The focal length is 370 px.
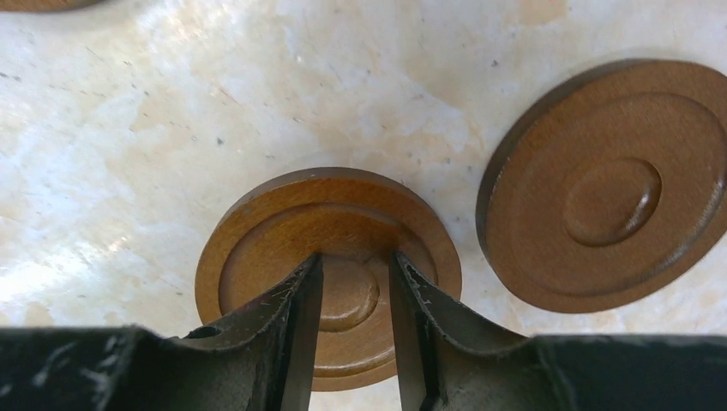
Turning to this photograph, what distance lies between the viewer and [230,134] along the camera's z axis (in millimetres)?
132

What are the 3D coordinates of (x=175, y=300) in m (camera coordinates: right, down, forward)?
(-0.082, 0.041, 0.161)

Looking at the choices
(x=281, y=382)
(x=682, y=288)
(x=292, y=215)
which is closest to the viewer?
(x=281, y=382)

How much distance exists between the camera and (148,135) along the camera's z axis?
13.0cm

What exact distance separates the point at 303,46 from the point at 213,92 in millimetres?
34

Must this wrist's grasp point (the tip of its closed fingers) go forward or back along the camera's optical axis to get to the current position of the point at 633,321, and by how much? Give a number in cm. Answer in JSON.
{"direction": "forward", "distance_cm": 4.2}

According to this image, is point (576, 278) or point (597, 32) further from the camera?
point (576, 278)

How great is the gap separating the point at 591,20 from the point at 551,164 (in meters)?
0.050

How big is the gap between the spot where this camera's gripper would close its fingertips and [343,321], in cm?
3.3

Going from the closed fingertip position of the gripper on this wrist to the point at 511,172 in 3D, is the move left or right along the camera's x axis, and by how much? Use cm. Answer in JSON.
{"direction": "right", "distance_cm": 5.8}

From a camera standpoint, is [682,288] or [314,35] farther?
[682,288]

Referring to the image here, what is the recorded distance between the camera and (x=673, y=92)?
0.425ft

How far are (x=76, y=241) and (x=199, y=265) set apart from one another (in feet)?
0.162

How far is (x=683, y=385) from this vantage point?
1.24 inches

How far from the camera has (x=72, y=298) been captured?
0.156 metres

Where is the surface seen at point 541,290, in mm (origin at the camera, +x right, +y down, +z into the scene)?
(78, 36, 162)

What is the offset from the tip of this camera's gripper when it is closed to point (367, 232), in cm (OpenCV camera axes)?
(0.5, -1.1, -0.4)

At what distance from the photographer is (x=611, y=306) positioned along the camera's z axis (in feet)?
0.555

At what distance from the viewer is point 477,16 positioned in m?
0.122

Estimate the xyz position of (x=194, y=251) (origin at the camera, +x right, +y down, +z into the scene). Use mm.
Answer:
(-69, 18, 151)

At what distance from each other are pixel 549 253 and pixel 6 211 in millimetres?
214

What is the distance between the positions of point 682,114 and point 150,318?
0.230 meters

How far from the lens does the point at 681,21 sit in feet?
0.421

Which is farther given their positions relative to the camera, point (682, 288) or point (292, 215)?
point (682, 288)

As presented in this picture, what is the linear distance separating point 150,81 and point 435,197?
110mm

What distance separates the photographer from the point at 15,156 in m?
0.129

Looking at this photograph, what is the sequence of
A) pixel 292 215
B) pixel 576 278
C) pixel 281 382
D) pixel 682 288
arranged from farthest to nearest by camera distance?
pixel 682 288, pixel 576 278, pixel 292 215, pixel 281 382
